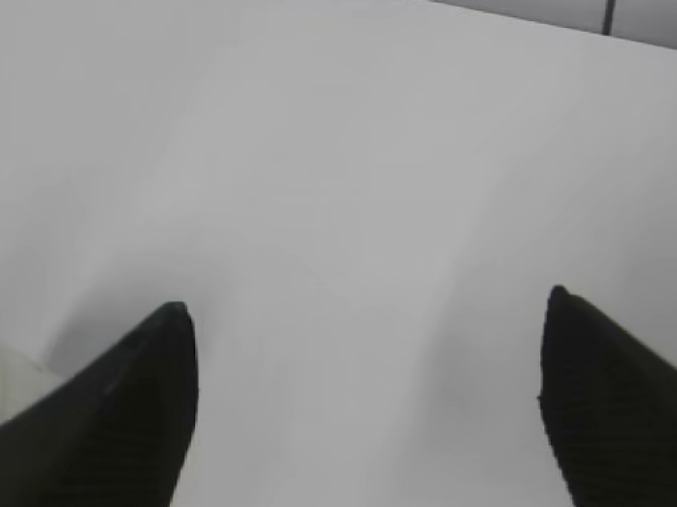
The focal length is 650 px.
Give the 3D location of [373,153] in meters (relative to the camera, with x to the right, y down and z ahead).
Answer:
(0.017, -0.049, 0.316)

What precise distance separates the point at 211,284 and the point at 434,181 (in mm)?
114

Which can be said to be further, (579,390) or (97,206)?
(97,206)

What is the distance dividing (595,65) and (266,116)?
0.168 metres

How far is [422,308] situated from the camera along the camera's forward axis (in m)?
0.279

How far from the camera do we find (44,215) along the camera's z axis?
0.346m

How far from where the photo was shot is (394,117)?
321 millimetres

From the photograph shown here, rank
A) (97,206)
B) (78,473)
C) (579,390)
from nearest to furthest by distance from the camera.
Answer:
(78,473) < (579,390) < (97,206)

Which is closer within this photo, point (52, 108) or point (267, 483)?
point (267, 483)

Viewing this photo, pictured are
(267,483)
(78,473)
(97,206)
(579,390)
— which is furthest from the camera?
(97,206)

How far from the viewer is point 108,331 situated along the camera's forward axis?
0.310 m

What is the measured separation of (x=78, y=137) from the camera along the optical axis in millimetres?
363

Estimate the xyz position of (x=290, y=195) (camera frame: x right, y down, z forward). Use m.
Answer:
(-0.024, -0.028, 0.317)

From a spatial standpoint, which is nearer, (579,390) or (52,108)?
(579,390)

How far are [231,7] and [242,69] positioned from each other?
49 mm

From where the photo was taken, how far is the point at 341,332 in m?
0.283

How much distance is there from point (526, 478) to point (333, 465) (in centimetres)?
7.3

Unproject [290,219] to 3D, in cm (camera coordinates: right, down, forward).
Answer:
(-2.3, -1.6, 31.2)

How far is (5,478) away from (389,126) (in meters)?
0.270

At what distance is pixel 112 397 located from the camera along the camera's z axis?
88 mm

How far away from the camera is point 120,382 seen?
0.091 m

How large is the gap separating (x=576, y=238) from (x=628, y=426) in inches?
7.81

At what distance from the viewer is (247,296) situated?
0.987ft
